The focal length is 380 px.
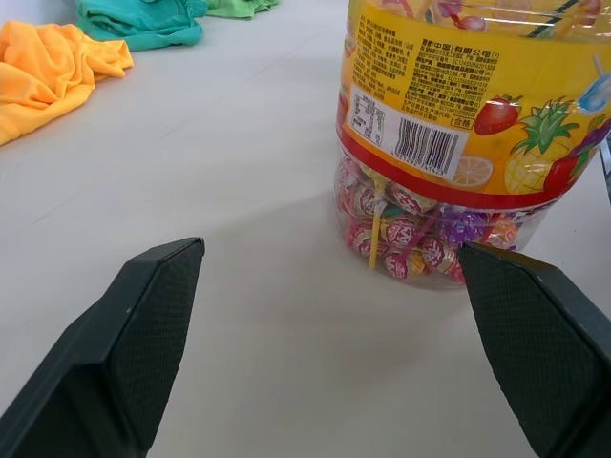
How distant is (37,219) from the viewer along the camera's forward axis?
0.256 m

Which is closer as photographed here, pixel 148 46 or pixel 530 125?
pixel 530 125

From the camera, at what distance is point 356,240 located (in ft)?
0.711

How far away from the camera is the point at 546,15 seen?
0.114m

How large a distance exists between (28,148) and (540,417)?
1.282ft

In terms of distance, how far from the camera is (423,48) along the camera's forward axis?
0.129 metres

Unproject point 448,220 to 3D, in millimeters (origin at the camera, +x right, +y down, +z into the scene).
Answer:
(68, -4, 173)

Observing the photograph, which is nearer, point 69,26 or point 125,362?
point 125,362

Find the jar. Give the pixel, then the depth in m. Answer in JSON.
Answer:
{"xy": [420, 229], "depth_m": 0.185}

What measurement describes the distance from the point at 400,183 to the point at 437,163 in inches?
0.87

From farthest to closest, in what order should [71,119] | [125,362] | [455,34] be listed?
[71,119], [455,34], [125,362]

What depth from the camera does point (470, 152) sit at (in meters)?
0.144

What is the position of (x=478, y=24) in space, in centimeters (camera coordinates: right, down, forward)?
(5.7, -6.5, 11.8)

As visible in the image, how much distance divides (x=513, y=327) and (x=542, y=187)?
0.102 m

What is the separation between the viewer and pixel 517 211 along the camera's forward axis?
16.1cm

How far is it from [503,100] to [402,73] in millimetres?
36

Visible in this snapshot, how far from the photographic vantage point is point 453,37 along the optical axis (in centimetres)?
12.3

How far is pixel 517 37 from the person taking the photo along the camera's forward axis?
0.117 meters
